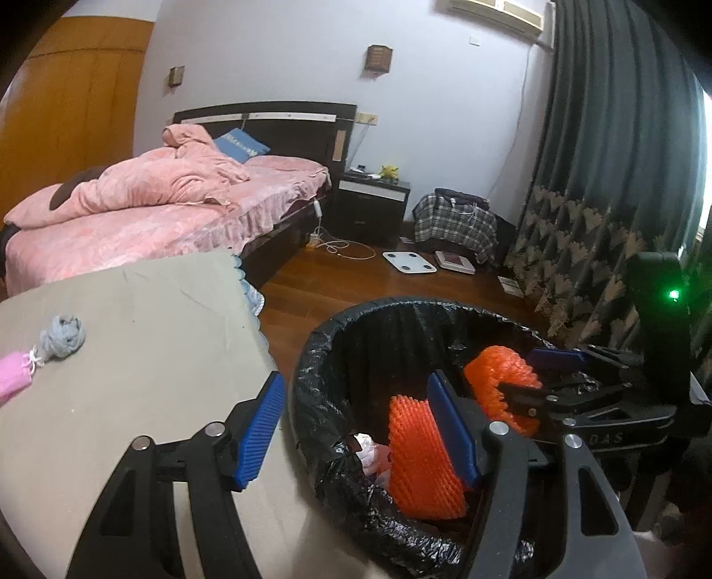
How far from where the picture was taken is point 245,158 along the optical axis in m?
1.734

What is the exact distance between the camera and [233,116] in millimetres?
1822

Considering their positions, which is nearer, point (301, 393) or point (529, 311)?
point (301, 393)

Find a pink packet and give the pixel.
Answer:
(14, 382)

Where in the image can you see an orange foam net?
(498, 379)

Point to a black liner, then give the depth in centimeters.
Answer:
(311, 356), 22.9 centimeters

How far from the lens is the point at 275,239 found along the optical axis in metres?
1.233

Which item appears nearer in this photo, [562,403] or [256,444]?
[256,444]

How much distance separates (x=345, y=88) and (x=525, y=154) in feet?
5.039

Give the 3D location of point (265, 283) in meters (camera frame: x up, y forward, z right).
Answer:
(0.097, 1.287, -0.442)

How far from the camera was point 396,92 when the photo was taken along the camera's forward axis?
1629mm

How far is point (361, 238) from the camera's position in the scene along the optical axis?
1914mm

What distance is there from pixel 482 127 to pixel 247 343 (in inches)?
88.89

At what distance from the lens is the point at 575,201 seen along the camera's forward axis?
1094mm

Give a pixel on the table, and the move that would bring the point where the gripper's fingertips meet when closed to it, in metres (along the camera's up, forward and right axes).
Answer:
[133,356], offset (-0.020, 0.078, -0.229)

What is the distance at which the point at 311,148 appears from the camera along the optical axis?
1904 mm

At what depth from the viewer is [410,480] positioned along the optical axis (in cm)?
21.6

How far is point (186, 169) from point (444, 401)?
1151 mm

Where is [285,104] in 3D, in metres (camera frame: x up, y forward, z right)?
(1.639, 1.755, -0.579)

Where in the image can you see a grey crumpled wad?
[62, 340]

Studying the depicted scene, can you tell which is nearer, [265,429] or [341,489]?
[265,429]

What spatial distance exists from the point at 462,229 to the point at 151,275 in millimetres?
1923
